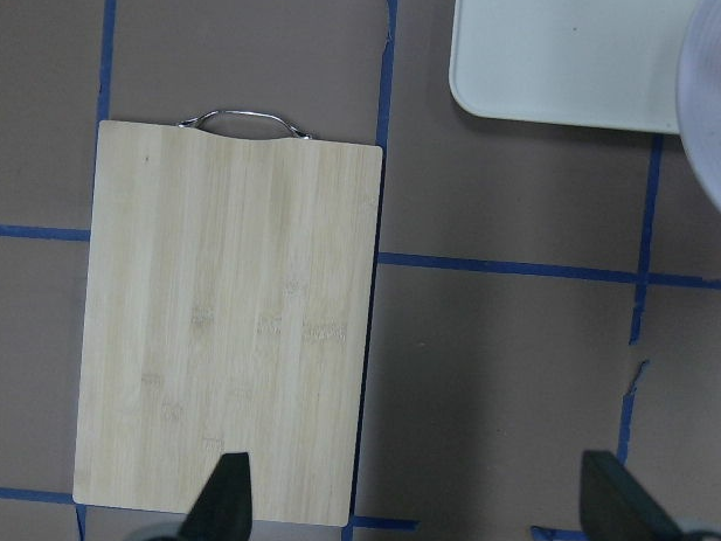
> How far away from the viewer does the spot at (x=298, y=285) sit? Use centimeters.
47.1 cm
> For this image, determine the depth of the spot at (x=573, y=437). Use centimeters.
48.2 cm
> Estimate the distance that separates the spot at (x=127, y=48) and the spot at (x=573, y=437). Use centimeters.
51.8 cm
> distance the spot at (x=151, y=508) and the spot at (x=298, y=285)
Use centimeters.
23.9 cm
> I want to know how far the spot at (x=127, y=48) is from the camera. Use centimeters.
46.4 cm
